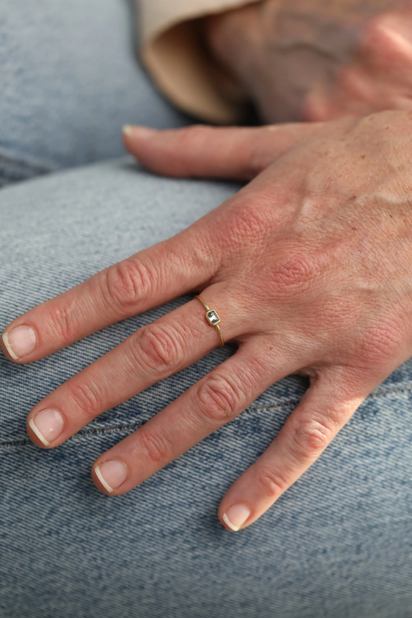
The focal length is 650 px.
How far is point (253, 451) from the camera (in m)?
0.216
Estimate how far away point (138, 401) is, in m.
0.218
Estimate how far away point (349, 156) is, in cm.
23.2
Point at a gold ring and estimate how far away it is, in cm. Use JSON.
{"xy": [212, 319], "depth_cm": 21.5}
